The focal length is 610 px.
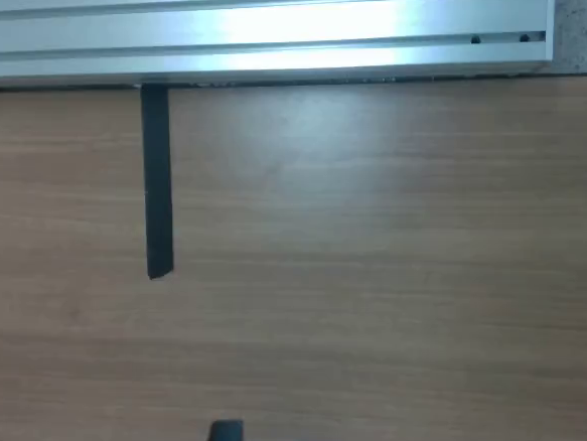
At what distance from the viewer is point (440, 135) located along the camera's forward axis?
0.46 meters

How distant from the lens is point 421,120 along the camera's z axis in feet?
1.52

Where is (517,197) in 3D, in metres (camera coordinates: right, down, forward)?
(0.164, -0.017, 0.456)

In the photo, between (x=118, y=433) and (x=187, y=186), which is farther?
(x=118, y=433)

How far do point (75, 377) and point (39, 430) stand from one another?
0.06 meters

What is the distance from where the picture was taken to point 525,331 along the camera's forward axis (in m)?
0.46

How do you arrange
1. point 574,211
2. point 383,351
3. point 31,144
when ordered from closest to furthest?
point 574,211 → point 383,351 → point 31,144

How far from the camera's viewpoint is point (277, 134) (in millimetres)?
486

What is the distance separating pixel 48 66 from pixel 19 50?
2.5cm

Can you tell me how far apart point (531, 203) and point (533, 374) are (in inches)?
5.04

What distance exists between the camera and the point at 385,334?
0.48 m

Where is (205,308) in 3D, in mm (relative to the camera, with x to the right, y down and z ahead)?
(-73, 74, 513)

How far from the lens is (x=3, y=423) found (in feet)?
1.84

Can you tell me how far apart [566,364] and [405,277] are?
5.21 inches

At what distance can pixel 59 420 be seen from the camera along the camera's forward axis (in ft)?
1.80

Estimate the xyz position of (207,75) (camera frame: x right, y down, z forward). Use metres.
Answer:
(-0.062, -0.105, 0.445)

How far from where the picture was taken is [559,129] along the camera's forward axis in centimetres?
44.5

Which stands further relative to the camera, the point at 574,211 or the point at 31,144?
the point at 31,144

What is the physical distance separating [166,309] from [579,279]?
1.062ft

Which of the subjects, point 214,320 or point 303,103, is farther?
point 214,320

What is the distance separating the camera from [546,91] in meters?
0.45

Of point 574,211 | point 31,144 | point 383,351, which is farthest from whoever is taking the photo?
point 31,144

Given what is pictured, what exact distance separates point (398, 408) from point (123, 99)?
0.33 metres
